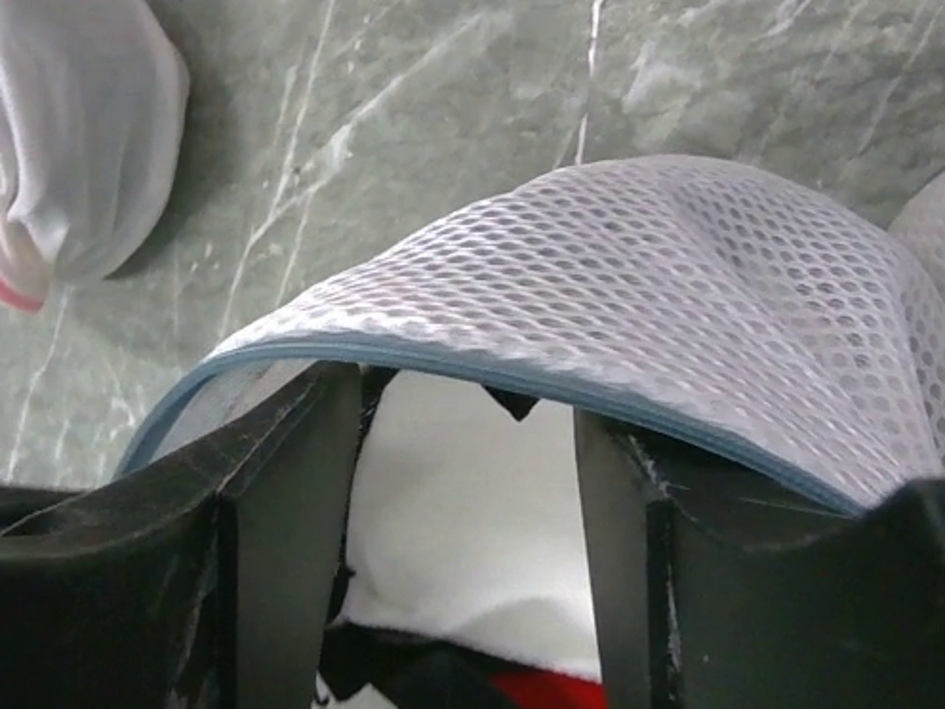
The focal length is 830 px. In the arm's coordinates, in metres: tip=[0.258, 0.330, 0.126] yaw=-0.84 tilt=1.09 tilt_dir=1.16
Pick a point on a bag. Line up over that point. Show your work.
Bag: at (21, 61)
Going straight down, the gripper lands at: (724, 353)
Offset right in the picture: about -0.240 m
Offset up in the picture: about 0.110 m
Picture right, in the arm's axes = (cos(yaw), sin(yaw)) = (cos(-0.84), sin(-0.84)) = (0.667, -0.745)
Picture up, in the arm's axes = (-sin(yaw), cos(yaw)) = (0.745, 0.667)
Move = offset right * picture right + offset up * picture up = -0.240 * (0.667, -0.745) + 0.110 * (0.745, 0.667) = (-0.078, 0.252) m
New position = tip + move = (0.258, 0.330) + (-0.078, 0.252) = (0.180, 0.582) m
Length of the move = sqrt((-0.078)^2 + 0.252^2) = 0.264 m
Lined up already (within 0.02 m)? 0.264 >= 0.02, so no
